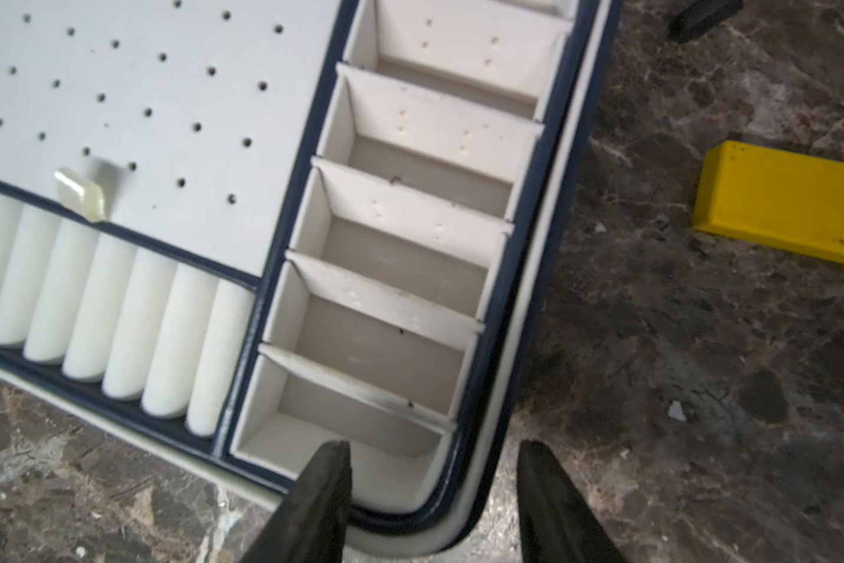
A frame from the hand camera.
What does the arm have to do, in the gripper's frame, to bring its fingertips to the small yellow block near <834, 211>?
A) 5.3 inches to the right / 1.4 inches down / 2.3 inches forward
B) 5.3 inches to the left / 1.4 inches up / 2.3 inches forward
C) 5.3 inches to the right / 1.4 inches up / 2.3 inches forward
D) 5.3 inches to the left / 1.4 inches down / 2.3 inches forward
C) 5.3 inches to the right / 1.4 inches up / 2.3 inches forward
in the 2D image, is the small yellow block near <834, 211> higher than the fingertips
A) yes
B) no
A) yes
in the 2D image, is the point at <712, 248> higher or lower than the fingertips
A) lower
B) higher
B) higher
